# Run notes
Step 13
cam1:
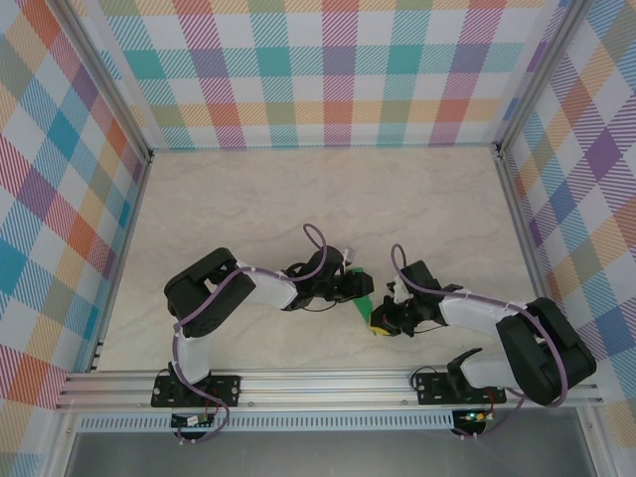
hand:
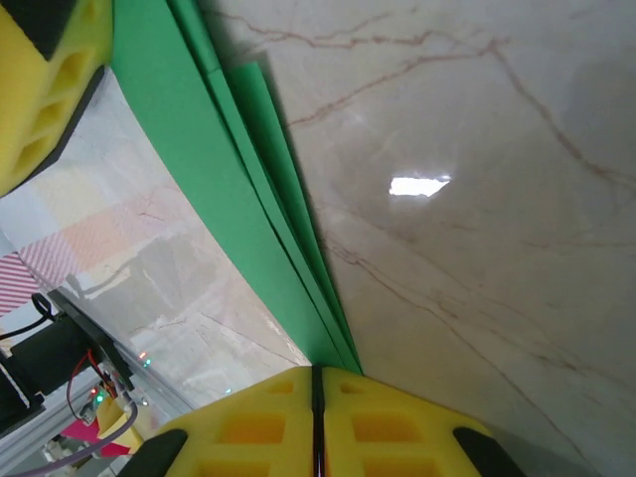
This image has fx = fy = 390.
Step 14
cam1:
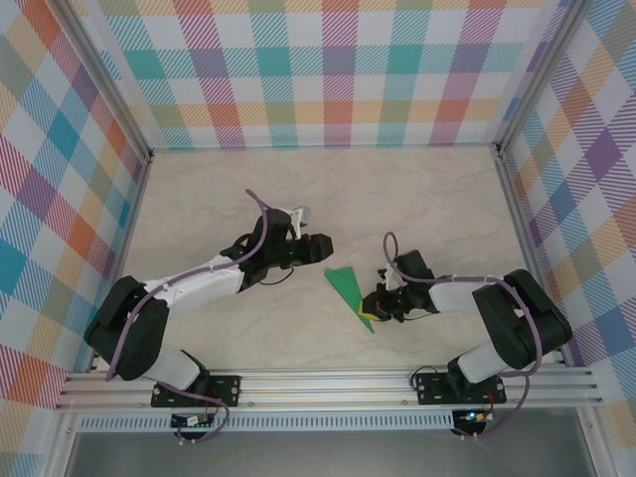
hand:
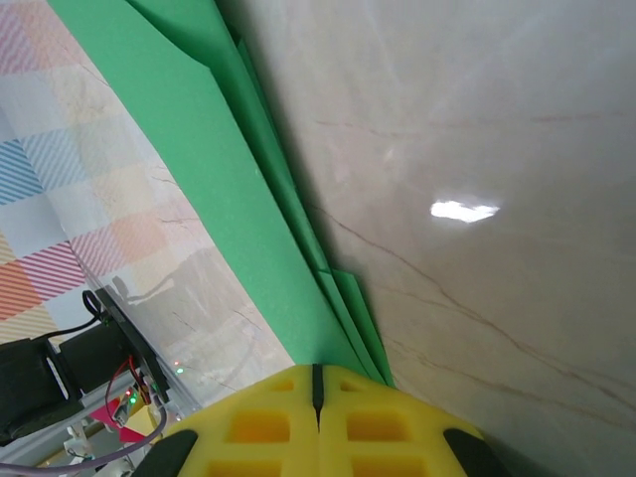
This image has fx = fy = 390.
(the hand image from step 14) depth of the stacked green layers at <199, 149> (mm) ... 92
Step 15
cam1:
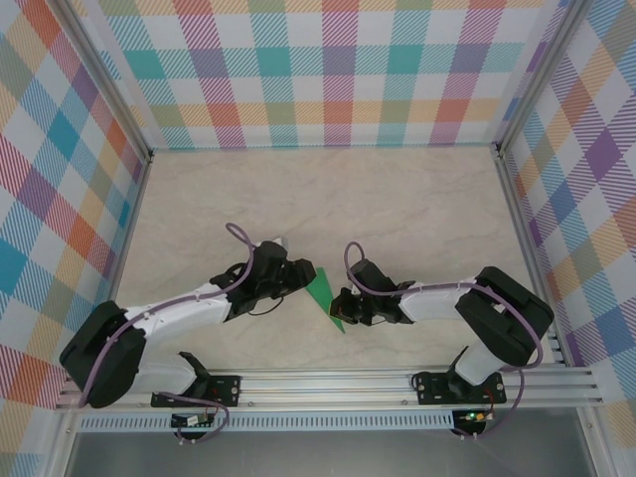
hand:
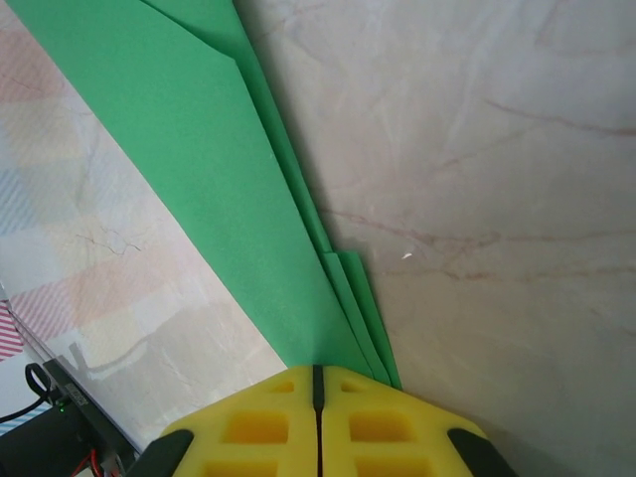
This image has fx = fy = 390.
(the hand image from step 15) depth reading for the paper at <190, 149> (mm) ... 89
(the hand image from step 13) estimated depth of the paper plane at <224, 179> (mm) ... 75
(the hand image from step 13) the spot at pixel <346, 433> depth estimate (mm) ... 63
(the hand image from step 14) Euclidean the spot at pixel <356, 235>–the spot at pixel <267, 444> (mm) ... 36
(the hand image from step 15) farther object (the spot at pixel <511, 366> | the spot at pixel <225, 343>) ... spot at pixel <225, 343>
